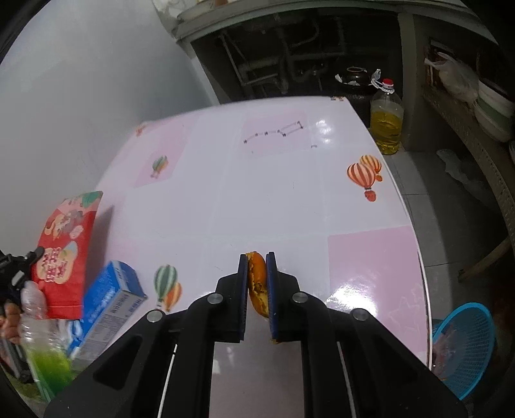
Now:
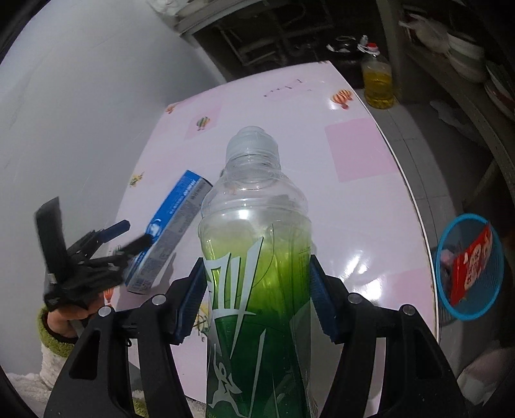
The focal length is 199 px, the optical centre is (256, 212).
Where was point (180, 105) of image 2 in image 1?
[151, 127]
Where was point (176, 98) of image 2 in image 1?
[155, 115]
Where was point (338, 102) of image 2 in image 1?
[360, 183]
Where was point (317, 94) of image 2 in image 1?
[325, 155]
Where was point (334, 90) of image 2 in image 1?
[353, 152]
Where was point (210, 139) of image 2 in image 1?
[158, 200]
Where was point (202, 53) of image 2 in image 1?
[197, 65]
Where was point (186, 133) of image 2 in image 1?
[139, 176]
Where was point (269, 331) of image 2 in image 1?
moved
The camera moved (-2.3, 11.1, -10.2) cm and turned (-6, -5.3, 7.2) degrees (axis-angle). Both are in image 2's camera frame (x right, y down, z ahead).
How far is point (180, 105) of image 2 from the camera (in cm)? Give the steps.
In image 1: (151, 127)
Lens distortion: too large to triangulate
Estimated depth ≈ 55.2 cm
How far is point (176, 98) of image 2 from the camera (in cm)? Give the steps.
In image 1: (155, 115)
Lens distortion: too large to triangulate
Estimated depth ≈ 71.6 cm
